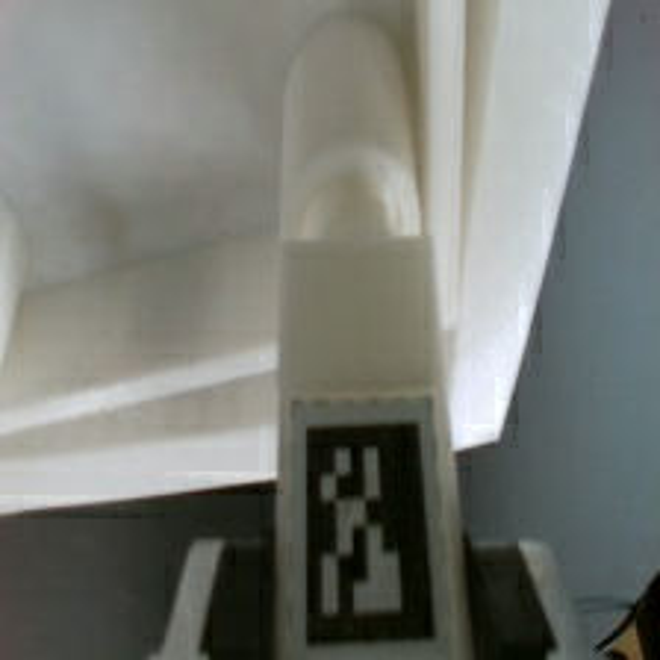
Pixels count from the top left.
range pixel (x=10, y=416) to pixel (x=27, y=148) (millimeters):
53
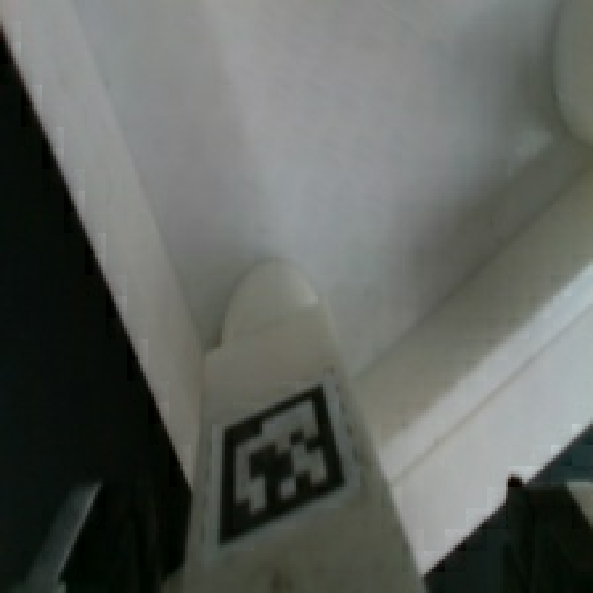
range pixel (x=131, y=226) to pixel (x=295, y=38) (millimeters):
52
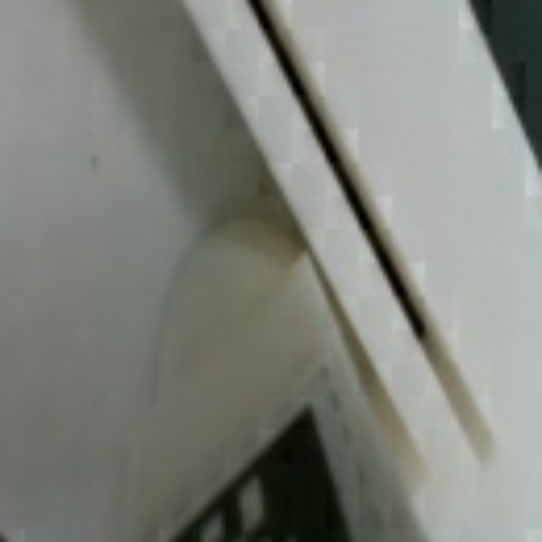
range pixel (x=85, y=131) to pixel (x=93, y=444) (millimeters):
35
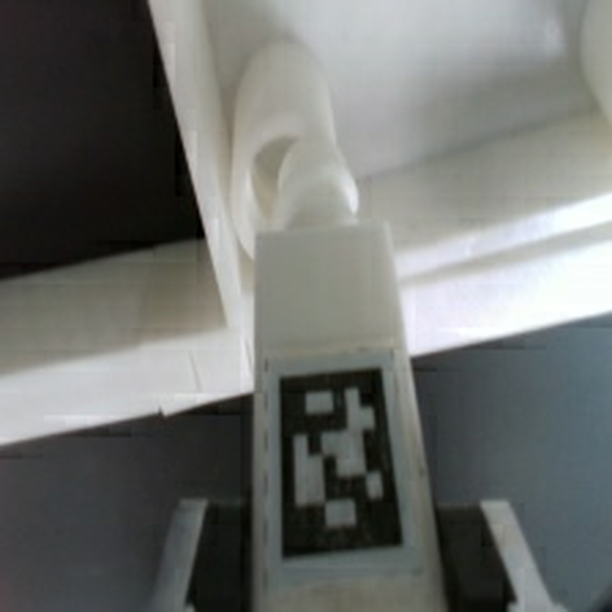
range pixel (x=102, y=271) to pixel (x=506, y=187) (millimeters):
148
